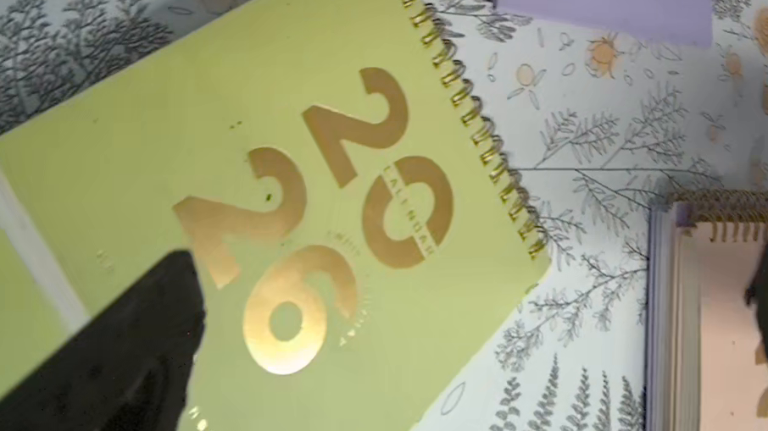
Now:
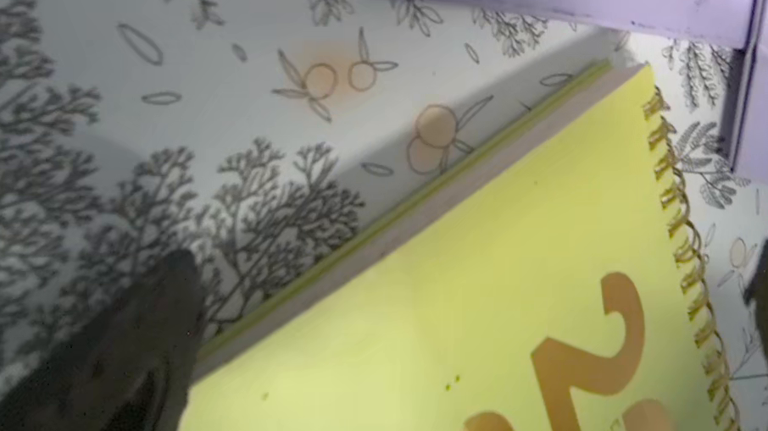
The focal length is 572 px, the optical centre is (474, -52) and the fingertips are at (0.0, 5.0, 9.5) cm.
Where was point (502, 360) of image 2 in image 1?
[276, 115]
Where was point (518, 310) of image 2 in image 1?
[286, 86]
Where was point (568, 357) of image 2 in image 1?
[336, 120]
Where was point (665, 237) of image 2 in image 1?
[421, 47]
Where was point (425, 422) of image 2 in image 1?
[216, 147]
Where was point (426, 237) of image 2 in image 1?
[203, 37]
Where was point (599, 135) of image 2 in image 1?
out of view
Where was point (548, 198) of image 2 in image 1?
[302, 16]
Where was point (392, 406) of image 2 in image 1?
[189, 134]
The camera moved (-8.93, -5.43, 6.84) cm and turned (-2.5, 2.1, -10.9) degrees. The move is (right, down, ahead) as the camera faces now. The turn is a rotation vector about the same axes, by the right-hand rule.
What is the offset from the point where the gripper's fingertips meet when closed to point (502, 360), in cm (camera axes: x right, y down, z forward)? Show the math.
Same point in image 1: (276, 115)
Lens distortion: small
Without the rotation = (276, 115) rotated by (2.5, -2.1, 10.9) degrees = (229, 48)
Shift in y = 48 − 360 = -312 px
Pixels from centre = 48 − (-52) = 100 px
Depth = (focal length × move down − pixels from centre × move ahead) ÷ shift = (572 × (-5.43) − 100 × 6.84) ÷ (-312) = (-3105.96 − 684) ÷ (-312) = -3789.96 ÷ (-312) = 12.1 cm
Right of the camera ≈ 0.6 cm
Down from the camera ≈ 8.2 cm
Offset = (right, down, depth) − fingertips = (0.6, 8.2, 12.1) − (0.0, 5.0, 9.5) = (0.6, 3.2, 2.6) cm
Is that point where the fingertips would close? no
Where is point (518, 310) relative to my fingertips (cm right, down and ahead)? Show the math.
Same point in image 1: (286, 86)
Lens distortion: small
Without the rotation = (286, 86) rotated by (2.5, -2.1, 10.9) degrees = (244, 22)
Shift in y = 22 − 310 = -288 px
Pixels from centre = 22 − (-52) = 74 px
Depth = (focal length × move down − pixels from centre × move ahead) ÷ shift = (572 × (-5.43) − 74 × 6.84) ÷ (-288) = (-3105.96 − 506.16) ÷ (-288) = -3612.12 ÷ (-288) = 12.5 cm
Right of the camera ≈ 1.0 cm
Down from the camera ≈ 7.4 cm
Offset = (right, down, depth) − fingertips = (1.0, 7.4, 12.5) − (0.0, 5.0, 9.5) = (1.0, 2.4, 3.0) cm
Is that point where the fingertips would close? no
